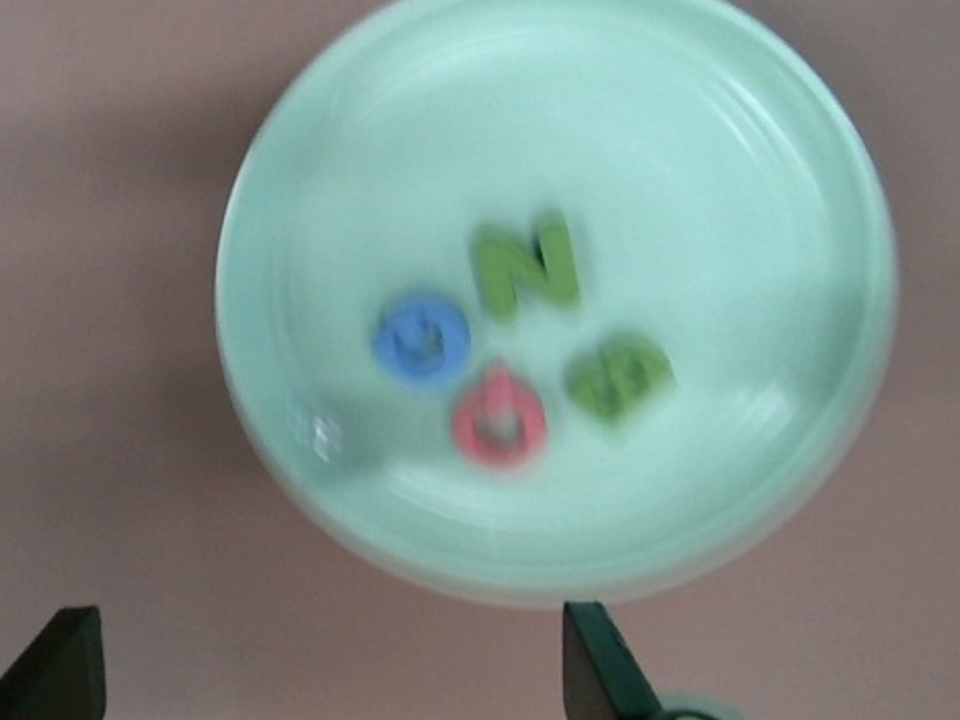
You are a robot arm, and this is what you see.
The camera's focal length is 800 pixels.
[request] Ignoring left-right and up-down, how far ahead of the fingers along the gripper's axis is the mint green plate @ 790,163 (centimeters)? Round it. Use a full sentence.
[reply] Projected onto the approach axis, the distance from the fingertips to the mint green plate @ 790,163 comes to 8 centimeters.
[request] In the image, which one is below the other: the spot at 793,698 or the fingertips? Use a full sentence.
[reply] In the image, the spot at 793,698 is below the fingertips.
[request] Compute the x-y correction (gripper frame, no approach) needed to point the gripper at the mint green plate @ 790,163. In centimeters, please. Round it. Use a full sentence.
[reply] In the gripper frame, pointing the fingers straight at the mint green plate @ 790,163 calls for a shift of 13 centimeters right and 10 centimeters up.
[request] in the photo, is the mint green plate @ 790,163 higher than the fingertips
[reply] Yes.
